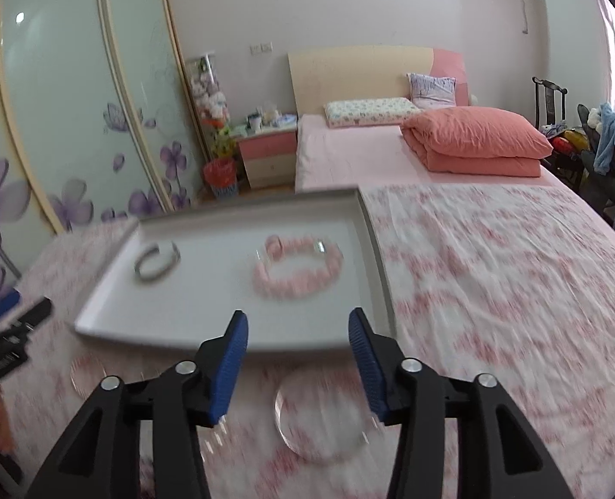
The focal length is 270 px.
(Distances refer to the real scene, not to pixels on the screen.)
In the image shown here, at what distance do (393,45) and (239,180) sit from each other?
5.703ft

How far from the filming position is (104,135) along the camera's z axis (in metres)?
0.98

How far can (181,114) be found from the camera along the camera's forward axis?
1.73 meters

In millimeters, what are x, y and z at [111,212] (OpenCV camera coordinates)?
(-1004, -192, 1084)

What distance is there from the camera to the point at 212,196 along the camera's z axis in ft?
6.90

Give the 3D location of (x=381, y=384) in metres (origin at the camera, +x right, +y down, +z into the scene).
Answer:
(0.021, 0.038, 0.066)

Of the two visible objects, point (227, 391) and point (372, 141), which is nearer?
point (227, 391)

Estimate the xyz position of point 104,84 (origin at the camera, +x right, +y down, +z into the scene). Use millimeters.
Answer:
(-1091, -898, 901)

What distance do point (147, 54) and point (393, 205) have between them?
1962 millimetres

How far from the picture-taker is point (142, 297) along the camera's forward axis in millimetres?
260

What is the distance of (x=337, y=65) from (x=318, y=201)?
6.354ft

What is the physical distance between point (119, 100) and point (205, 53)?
34.48 inches

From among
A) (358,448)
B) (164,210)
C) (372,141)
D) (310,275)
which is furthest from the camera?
(164,210)

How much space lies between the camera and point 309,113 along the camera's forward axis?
193.3 cm

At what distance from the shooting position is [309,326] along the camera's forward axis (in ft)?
0.69

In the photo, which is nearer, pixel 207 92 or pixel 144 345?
pixel 144 345

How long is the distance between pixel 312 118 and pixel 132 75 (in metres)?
1.35

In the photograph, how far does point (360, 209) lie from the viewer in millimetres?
300

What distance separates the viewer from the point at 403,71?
1.67 metres

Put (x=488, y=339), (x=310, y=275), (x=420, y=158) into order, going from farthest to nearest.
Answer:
(x=420, y=158), (x=310, y=275), (x=488, y=339)

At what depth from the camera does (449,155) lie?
0.94m

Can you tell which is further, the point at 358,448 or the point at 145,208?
the point at 145,208

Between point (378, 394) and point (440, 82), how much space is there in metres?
2.31
